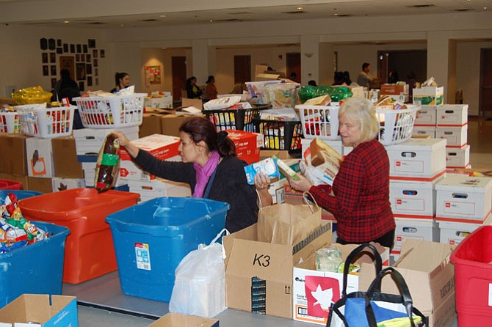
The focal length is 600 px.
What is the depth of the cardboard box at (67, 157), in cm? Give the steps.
Edge pixels: (64, 137), (69, 178)
Physical size ~ 32.9 cm
Size in the image = sqrt((69 - 64)**2 + (178 - 137)**2) = 41 px
Depth = focal length * physical size / size in the image = 600 * 32.9 / 41 = 481.5 cm
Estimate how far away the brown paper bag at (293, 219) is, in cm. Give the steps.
Edge pixels: (256, 229), (321, 218)
Physical size ~ 27.5 cm
Size in the image = sqrt((321 - 256)**2 + (229 - 218)**2) = 66 px
Depth = focal length * physical size / size in the image = 600 * 27.5 / 66 = 250.0 cm
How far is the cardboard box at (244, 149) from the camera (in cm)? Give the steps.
Edge pixels: (227, 136), (262, 136)
Physical size ~ 24.6 cm
Size in the image = 262 - 227 = 35 px
Depth = focal length * physical size / size in the image = 600 * 24.6 / 35 = 421.7 cm
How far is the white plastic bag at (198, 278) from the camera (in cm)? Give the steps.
Edge pixels: (220, 231), (217, 315)
Physical size ~ 32.2 cm
Size in the image = sqrt((220 - 217)**2 + (315 - 231)**2) = 84 px
Depth = focal length * physical size / size in the image = 600 * 32.2 / 84 = 230.0 cm
